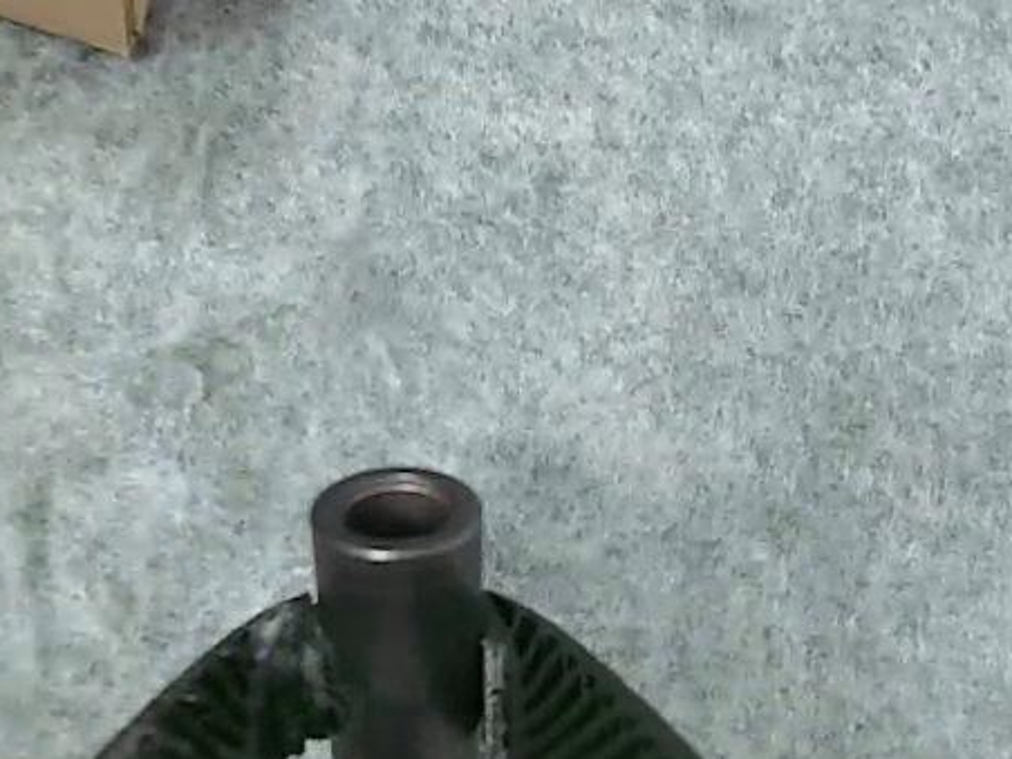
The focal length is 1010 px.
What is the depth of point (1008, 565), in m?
0.19
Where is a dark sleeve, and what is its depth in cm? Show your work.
Pixel: (399, 616)
Endpoints: (329, 639), (487, 628)
Apparent span = sqrt((487 - 329)^2 + (639 - 628)^2) = 158 px
True span: about 1.9 cm
Distance = focal length * true span / apparent span = 1010 * 1.9 / 158 = 12.1 cm
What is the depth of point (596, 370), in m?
0.17
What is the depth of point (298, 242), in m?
0.17
